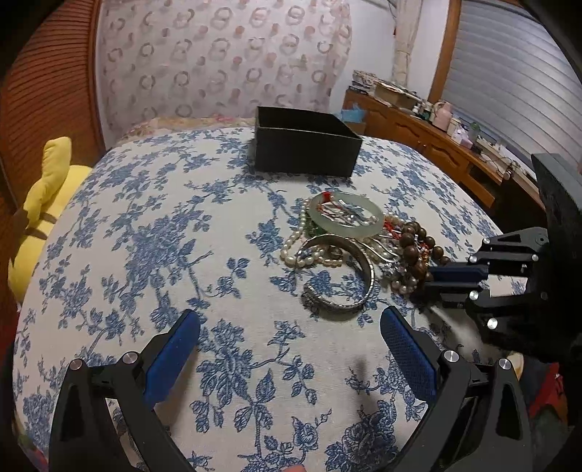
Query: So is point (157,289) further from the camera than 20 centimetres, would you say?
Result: No.
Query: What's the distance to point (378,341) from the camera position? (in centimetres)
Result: Approx. 13.3 centimetres.
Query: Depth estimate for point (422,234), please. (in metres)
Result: Approx. 0.193 metres.
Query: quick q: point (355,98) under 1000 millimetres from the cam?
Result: No.
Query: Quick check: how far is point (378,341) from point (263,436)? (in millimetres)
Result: Approx. 95 millimetres.
